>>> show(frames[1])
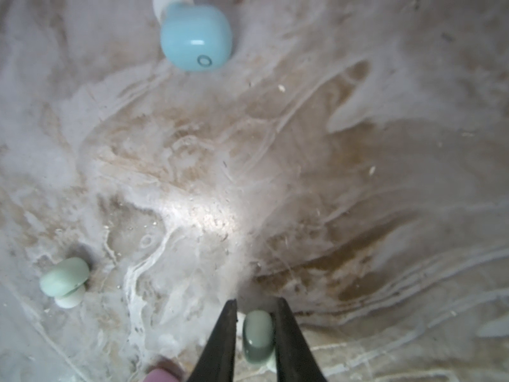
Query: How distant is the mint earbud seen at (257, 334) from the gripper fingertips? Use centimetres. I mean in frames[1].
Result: 1 centimeter
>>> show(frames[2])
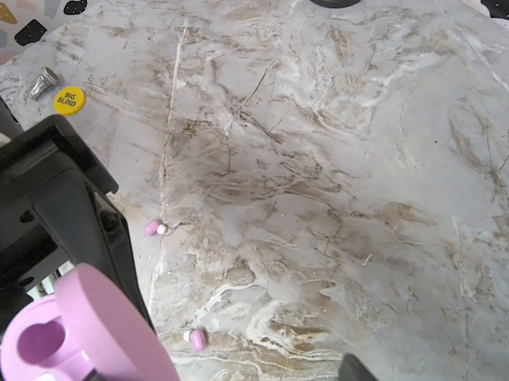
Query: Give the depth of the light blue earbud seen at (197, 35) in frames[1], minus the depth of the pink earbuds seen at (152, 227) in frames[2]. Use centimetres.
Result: -33 centimeters
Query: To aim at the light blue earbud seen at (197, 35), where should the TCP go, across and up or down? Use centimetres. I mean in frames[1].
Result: 2 centimeters left and 10 centimeters up
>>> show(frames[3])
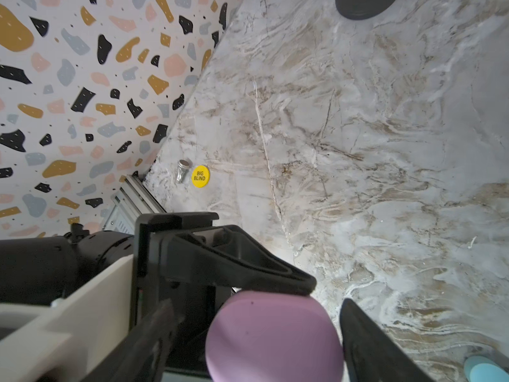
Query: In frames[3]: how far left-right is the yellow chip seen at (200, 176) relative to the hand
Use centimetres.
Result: 14 centimeters left
